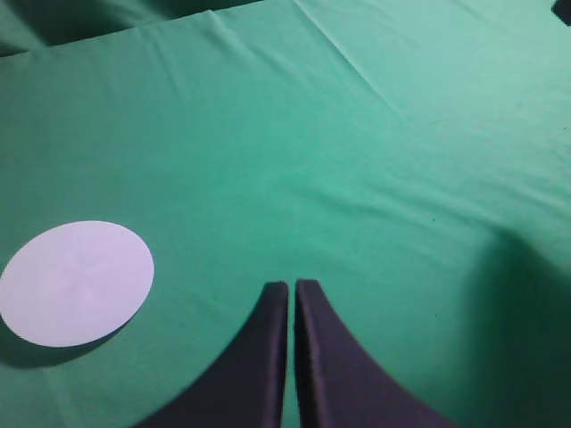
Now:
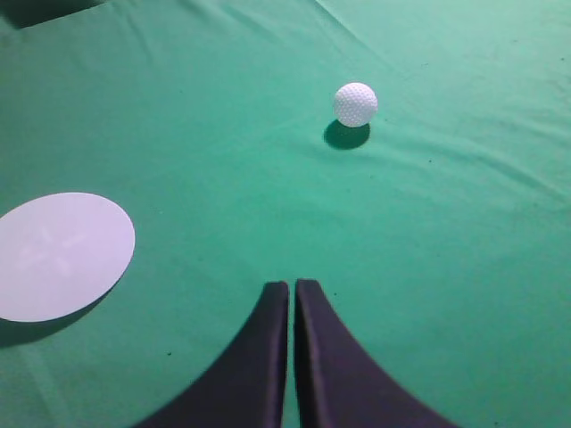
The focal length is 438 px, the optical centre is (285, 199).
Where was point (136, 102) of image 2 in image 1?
[160, 134]
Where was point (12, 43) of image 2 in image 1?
[42, 60]
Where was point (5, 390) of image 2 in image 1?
[26, 412]
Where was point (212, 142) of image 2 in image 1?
[230, 181]
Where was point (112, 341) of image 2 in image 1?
[128, 373]
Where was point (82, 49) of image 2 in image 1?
[110, 74]
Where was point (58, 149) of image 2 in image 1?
[84, 174]
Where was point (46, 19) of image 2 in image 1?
[76, 38]
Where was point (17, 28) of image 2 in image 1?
[46, 45]
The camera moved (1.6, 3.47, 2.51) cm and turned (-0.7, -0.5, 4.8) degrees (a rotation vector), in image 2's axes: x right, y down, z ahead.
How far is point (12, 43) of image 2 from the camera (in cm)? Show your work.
In image 1: (42, 60)
Lens distortion: small
Corrected for the turn = (42, 60) rotated by (0.7, 0.5, -4.8) degrees = (35, 75)
Shift in y = 75 - 43 = 32 px
Pixels from centre = 75 - 199 = -124 px
Depth = (focal length · move down - pixels from centre · move ahead) / shift = (438 · 3.47 - (-124) · 2.51) / 32 = (1519.86 - (-311.24)) / 32 = 1831.1 / 32 = 57.2 cm
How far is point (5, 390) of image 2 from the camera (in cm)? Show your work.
In image 1: (26, 412)
Lens distortion: small
Corrected for the turn = (26, 412) rotated by (0.7, 0.5, -4.8) degrees = (51, 425)
Shift in x = 51 - 5 = 46 px
Pixels from centre = 51 - 285 = -234 px
Depth = (focal length · move right - pixels from centre · move ahead) / shift = (438 · 1.6 - (-234) · 2.51) / 46 = (700.8 - (-587.34)) / 46 = 1288.14 / 46 = 28.0 cm
